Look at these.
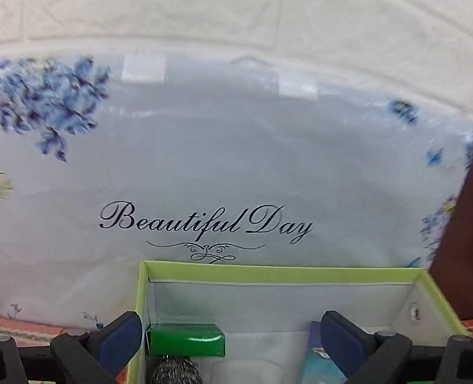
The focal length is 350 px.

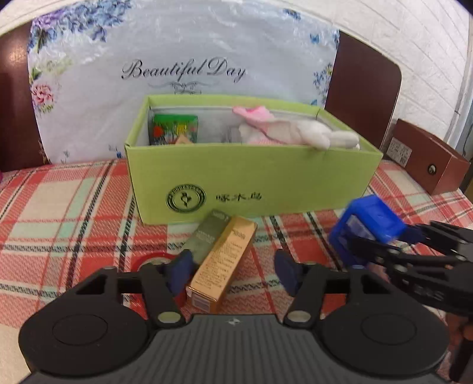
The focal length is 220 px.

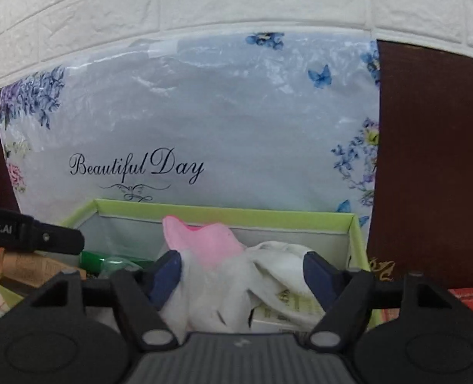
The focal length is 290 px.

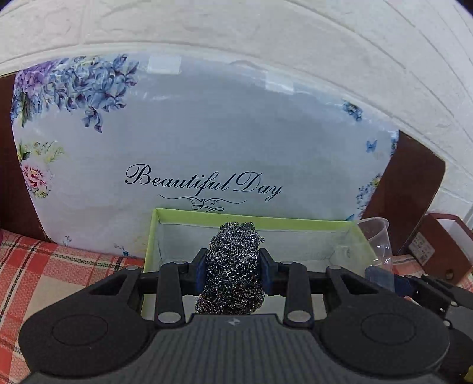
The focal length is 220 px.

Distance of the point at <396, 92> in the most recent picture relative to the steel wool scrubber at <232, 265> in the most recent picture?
29.7 centimetres
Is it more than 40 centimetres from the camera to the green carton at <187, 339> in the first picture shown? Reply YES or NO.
NO
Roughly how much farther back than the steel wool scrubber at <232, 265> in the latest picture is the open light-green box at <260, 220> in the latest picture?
12.7 centimetres
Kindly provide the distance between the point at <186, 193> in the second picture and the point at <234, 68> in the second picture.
19.8 centimetres
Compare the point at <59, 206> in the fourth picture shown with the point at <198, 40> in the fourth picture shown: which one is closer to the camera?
the point at <198, 40> in the fourth picture shown
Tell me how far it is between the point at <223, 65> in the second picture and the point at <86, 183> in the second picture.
24.1 centimetres
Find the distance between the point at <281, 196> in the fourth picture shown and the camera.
25.0 centimetres
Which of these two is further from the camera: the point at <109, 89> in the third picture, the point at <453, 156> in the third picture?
the point at <109, 89> in the third picture
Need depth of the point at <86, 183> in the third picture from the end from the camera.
23.6 centimetres
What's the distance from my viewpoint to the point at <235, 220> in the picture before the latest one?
25.8 centimetres
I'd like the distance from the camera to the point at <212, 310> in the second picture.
14.2 centimetres
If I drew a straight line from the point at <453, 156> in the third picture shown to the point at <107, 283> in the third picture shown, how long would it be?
26.8 centimetres
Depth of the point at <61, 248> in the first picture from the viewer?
26.1 centimetres
